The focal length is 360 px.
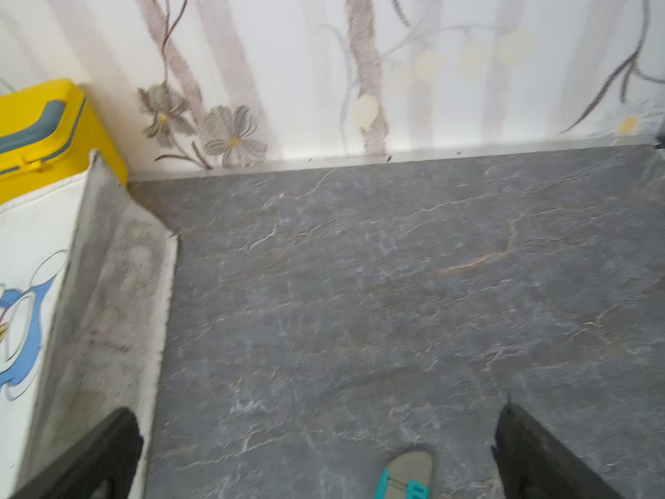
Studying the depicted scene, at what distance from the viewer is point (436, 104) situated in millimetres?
488

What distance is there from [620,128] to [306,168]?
1.418 feet

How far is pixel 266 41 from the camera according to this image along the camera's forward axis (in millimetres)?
436

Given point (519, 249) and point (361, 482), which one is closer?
point (361, 482)

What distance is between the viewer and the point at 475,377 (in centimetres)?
31.7

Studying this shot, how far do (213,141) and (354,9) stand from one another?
271mm

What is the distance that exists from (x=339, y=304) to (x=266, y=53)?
0.313 metres

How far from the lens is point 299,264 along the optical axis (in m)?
0.410

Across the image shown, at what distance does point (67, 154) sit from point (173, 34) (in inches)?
7.53

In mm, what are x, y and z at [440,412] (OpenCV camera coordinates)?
(87, 122, 304)

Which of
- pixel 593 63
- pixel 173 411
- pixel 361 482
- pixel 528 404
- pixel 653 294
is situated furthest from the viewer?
pixel 593 63

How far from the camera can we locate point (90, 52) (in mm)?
452

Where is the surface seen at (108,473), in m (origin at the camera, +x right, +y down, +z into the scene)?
(-0.054, 0.050, 0.086)

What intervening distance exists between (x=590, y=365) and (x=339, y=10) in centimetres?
41.8

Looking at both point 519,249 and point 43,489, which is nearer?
point 43,489

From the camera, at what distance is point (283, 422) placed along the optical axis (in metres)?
0.310

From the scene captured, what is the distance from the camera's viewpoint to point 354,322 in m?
0.360

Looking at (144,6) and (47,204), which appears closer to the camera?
(47,204)

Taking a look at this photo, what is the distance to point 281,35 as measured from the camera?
1.411 ft

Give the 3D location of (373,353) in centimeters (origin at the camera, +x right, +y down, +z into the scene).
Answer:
(3.7, 8.8, 33.9)

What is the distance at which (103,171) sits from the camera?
1.122ft

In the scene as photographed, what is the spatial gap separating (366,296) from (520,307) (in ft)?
0.468

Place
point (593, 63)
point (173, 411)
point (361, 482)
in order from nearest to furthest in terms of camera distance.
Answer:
point (361, 482) → point (173, 411) → point (593, 63)
